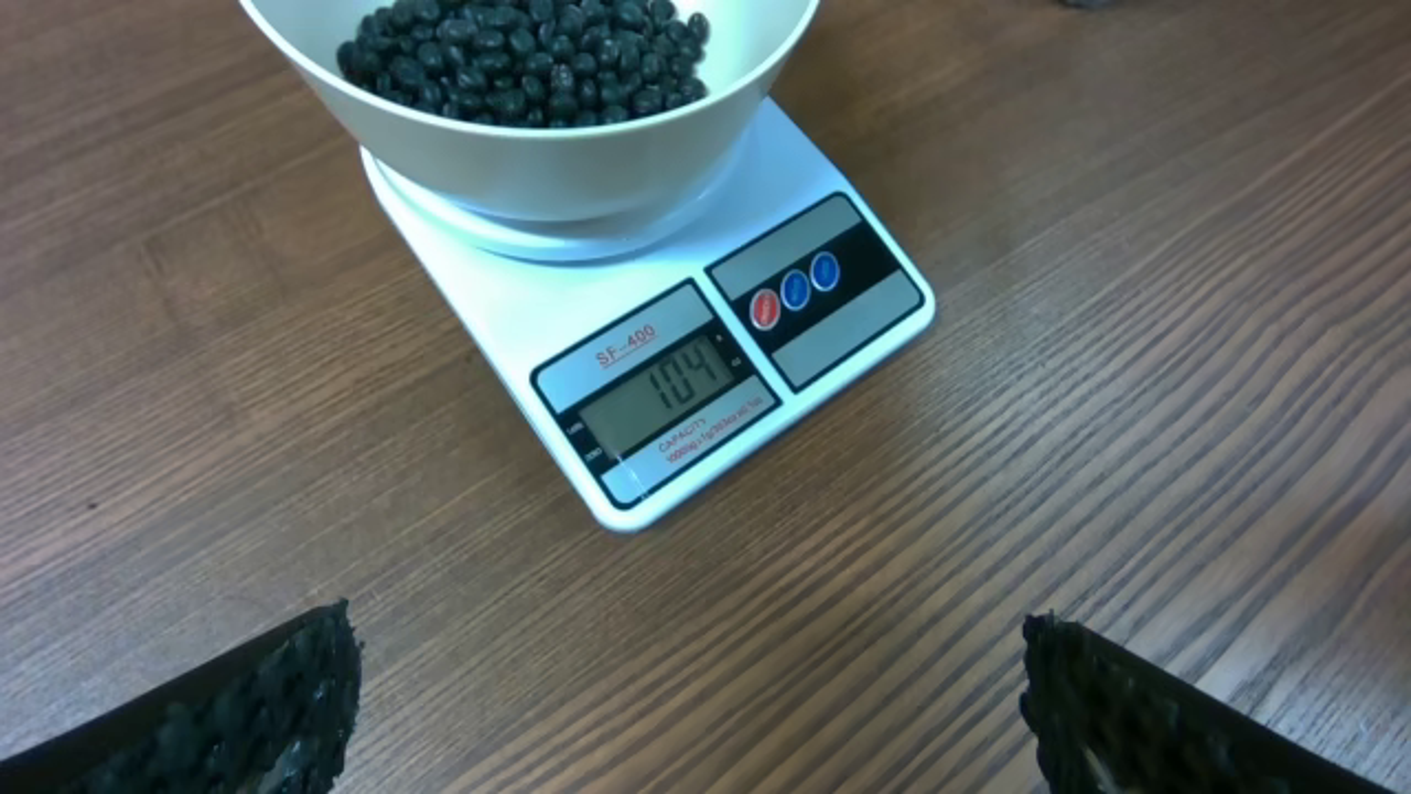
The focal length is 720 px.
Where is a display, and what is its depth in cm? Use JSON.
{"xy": [653, 398], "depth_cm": 24.0}
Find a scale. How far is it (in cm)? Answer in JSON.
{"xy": [673, 327], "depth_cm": 24.8}
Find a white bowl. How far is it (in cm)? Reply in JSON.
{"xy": [525, 175], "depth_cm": 18.6}
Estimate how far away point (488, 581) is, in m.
0.23
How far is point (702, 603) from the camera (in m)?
0.24
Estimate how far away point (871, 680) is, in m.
0.24
